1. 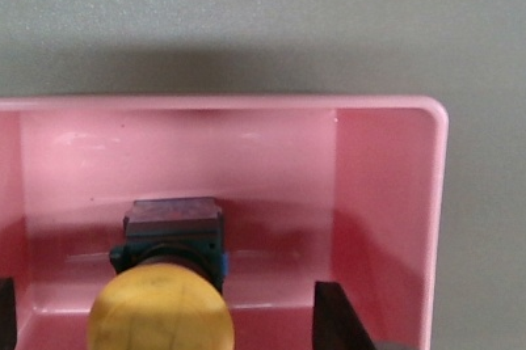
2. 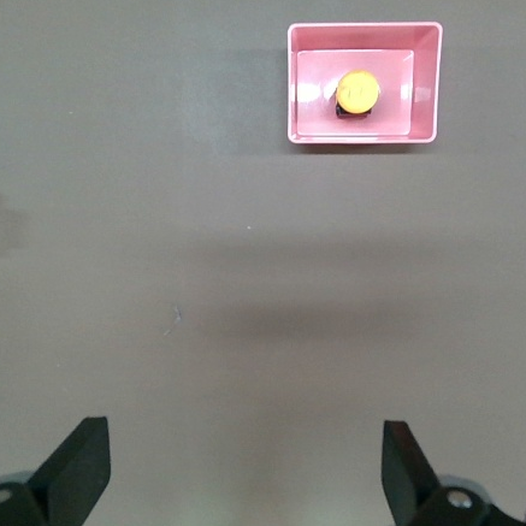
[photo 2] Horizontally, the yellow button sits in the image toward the right.
